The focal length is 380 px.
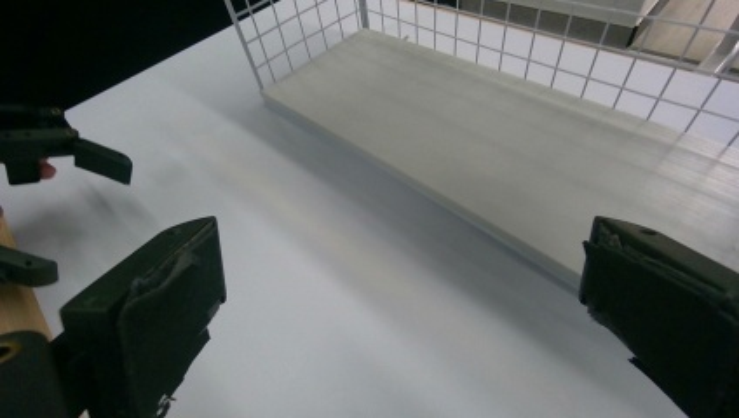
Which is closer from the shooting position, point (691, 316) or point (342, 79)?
point (691, 316)

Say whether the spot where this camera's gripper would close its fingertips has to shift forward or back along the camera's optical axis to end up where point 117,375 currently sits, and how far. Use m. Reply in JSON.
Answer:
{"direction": "back", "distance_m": 0.055}

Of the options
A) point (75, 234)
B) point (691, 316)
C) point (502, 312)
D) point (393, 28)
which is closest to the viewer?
point (691, 316)

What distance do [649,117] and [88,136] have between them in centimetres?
52.7

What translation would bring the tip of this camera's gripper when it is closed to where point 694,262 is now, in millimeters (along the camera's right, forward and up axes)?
(51, -43, -3)

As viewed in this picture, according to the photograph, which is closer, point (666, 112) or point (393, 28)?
point (666, 112)

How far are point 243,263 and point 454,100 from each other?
221 mm

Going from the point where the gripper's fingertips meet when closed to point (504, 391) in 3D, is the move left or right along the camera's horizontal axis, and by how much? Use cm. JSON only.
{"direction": "right", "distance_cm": 6.3}

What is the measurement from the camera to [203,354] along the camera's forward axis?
0.770 feet

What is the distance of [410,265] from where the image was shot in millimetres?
252

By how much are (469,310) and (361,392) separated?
7.8cm

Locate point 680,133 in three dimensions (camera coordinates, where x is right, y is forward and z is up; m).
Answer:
(0.225, 0.271, 0.054)

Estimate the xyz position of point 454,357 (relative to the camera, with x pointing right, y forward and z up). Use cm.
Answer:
(4.8, 21.2, -8.4)

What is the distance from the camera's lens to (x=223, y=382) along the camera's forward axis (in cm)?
22.3

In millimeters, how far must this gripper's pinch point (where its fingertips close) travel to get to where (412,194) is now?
180

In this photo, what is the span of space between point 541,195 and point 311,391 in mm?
190

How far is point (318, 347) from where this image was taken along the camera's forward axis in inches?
8.96

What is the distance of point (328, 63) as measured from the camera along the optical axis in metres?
0.40

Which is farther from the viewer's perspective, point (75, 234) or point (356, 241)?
point (75, 234)

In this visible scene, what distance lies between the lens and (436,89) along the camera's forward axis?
13.52 inches

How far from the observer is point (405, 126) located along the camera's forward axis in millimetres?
319

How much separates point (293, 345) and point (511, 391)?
0.13 metres

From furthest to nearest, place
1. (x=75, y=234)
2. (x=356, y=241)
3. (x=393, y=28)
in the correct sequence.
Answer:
(x=393, y=28) → (x=75, y=234) → (x=356, y=241)

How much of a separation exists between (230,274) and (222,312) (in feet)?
0.10

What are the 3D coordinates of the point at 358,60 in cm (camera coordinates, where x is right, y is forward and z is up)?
(-1.1, 39.6, 15.6)

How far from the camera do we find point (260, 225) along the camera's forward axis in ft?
0.96

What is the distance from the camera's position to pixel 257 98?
0.41 meters
